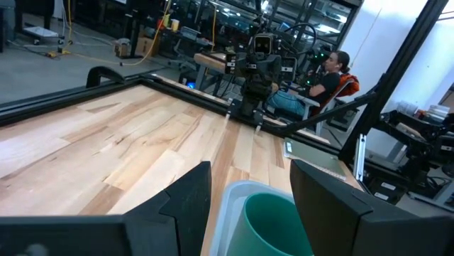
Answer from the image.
[INFO] the teal cup at pixel (x=270, y=235) from gripper fingertips: 18 cm
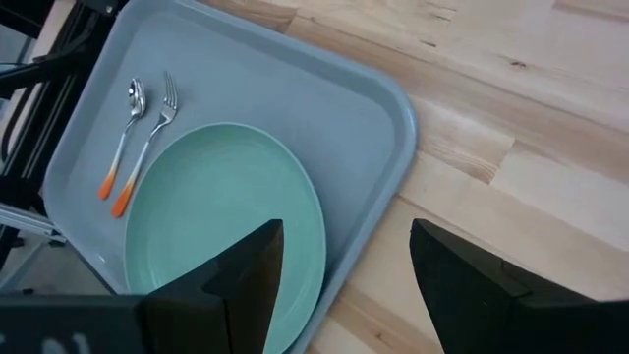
[INFO] the plate at pixel (x=226, y=181) from gripper fingertips: 28 cm
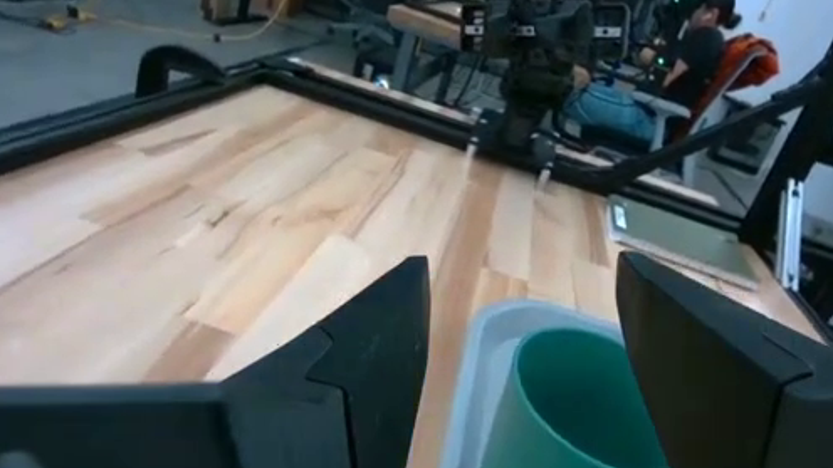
[INFO] the teal cup at pixel (x=573, y=426) from gripper fingertips: 18 cm
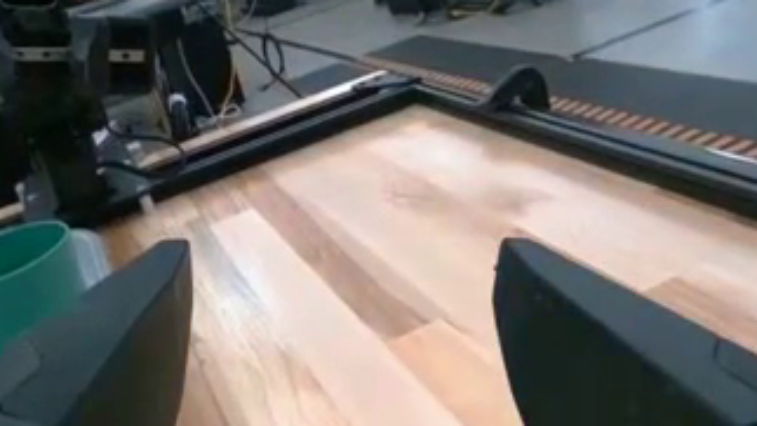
[INFO] the teal cup at pixel (x=12, y=283) from gripper fingertips: 34 cm
